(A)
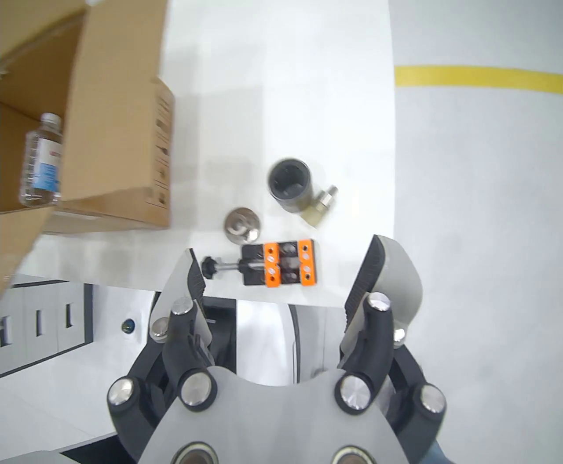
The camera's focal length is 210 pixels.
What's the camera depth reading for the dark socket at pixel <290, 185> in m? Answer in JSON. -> {"answer_m": 0.281}
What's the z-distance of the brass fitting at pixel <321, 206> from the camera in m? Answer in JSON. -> {"answer_m": 0.289}
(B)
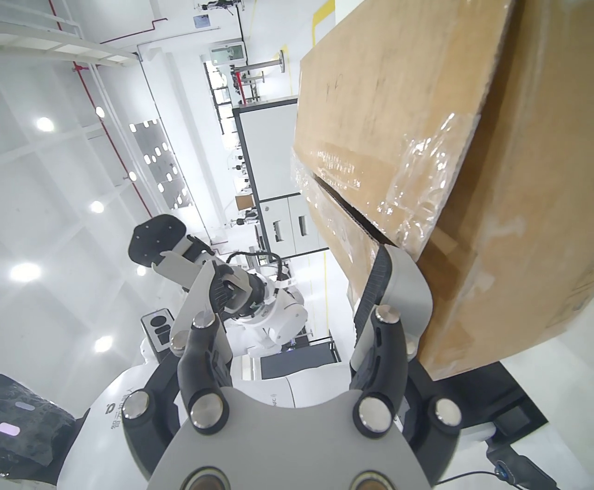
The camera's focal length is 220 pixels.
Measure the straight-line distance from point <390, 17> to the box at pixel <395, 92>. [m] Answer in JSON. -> {"answer_m": 0.044}
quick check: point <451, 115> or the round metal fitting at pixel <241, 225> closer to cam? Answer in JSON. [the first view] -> {"answer": "round metal fitting at pixel <241, 225>"}
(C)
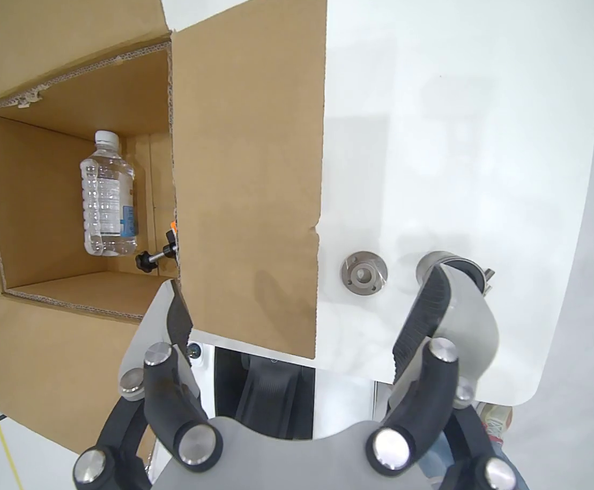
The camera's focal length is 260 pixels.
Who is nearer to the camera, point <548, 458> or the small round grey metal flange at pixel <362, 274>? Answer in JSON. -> {"answer": "small round grey metal flange at pixel <362, 274>"}
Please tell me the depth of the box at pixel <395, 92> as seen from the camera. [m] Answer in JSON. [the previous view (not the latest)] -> {"answer_m": 0.121}
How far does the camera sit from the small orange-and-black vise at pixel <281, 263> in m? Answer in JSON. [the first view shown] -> {"answer_m": 0.285}
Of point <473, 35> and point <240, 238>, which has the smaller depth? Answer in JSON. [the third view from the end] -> {"answer": "point <240, 238>"}
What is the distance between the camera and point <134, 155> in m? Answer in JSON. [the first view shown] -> {"answer_m": 0.170}
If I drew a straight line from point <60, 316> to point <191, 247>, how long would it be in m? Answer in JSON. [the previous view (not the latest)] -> {"answer_m": 4.436}
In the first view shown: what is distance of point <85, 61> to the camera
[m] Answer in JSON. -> {"answer_m": 0.204}
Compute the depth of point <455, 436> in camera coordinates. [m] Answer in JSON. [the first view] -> {"answer_m": 0.721}
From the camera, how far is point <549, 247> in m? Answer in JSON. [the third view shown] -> {"answer_m": 0.272}
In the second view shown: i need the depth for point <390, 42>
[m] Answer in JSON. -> {"answer_m": 0.119}
